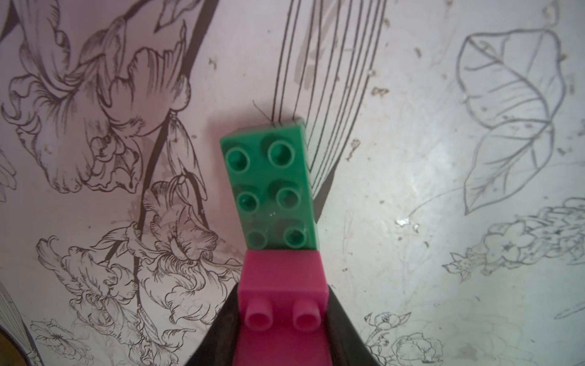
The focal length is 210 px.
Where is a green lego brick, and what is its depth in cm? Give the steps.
Location: (265, 153)
Opposite edges: (233, 193), (309, 184)
Size in the image = √((309 - 233)² + (193 - 184)²) = 77 px
Real size ≈ 3.0 cm
Depth = focal length · real size / size in the image = 210 · 3.0 / 77 = 8.2 cm
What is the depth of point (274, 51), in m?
0.080
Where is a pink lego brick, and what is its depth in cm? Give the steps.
Location: (283, 290)
Opposite edges: (238, 289), (328, 291)
Size in the image = √((328 - 238)² + (291 - 289)²) = 90 px
Real size ≈ 3.2 cm
Depth = focal length · real size / size in the image = 210 · 3.2 / 90 = 7.5 cm
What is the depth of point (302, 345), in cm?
6.8
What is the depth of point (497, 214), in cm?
8.9
